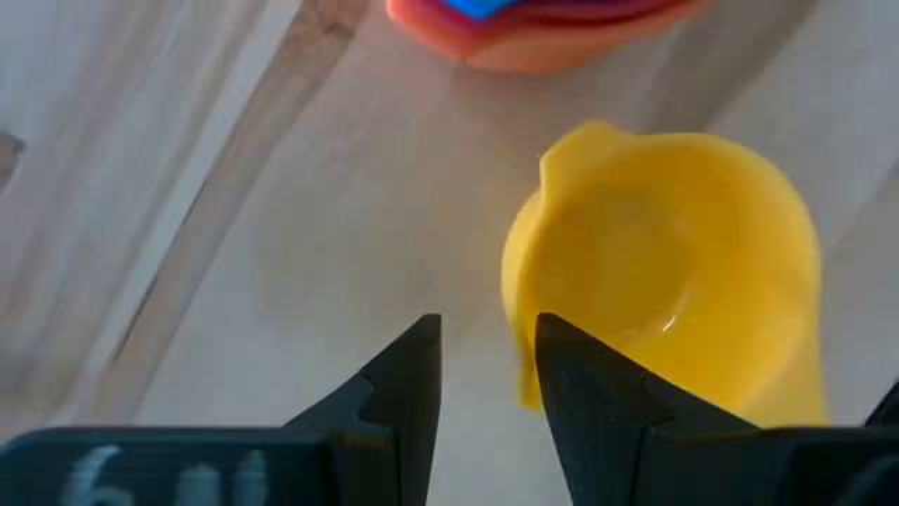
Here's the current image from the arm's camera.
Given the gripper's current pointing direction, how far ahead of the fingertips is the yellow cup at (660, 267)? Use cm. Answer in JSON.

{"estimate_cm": 3.1}

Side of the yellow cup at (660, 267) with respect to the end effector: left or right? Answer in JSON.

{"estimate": "right"}

